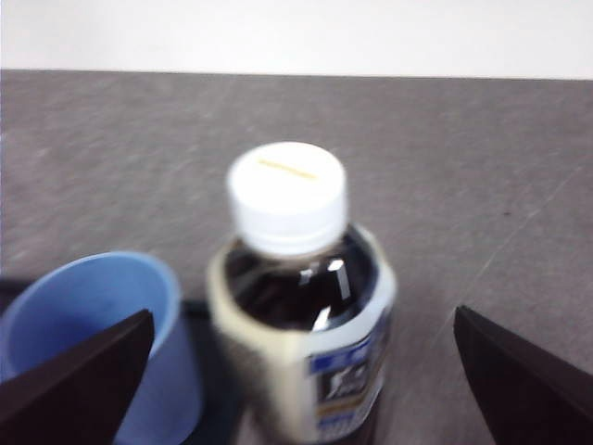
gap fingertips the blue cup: 17 cm
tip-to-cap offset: Left 1 cm, up 4 cm, back 0 cm
